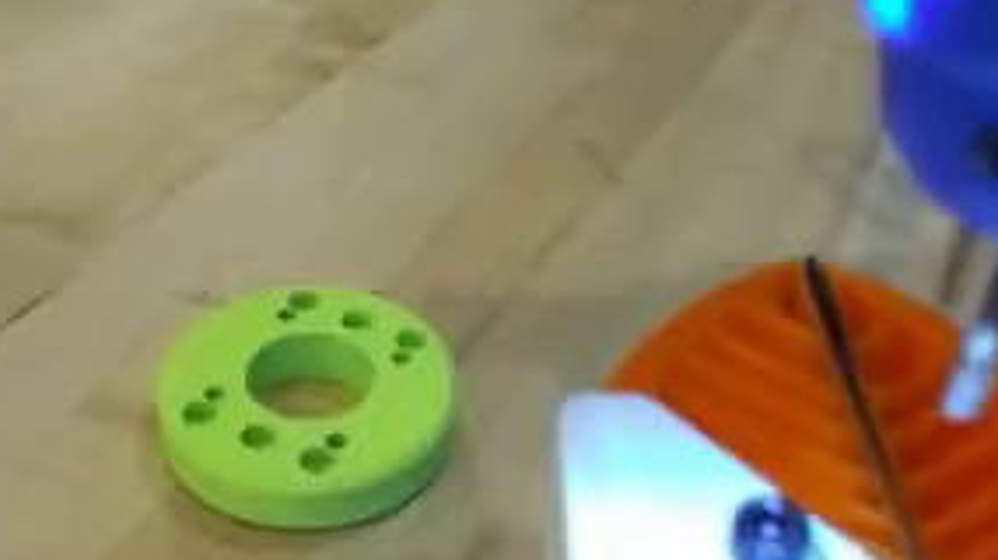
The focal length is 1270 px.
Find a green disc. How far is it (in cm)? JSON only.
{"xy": [306, 383], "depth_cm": 39.8}
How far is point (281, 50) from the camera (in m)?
0.58
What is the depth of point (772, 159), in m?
0.54
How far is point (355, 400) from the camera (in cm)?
39.6
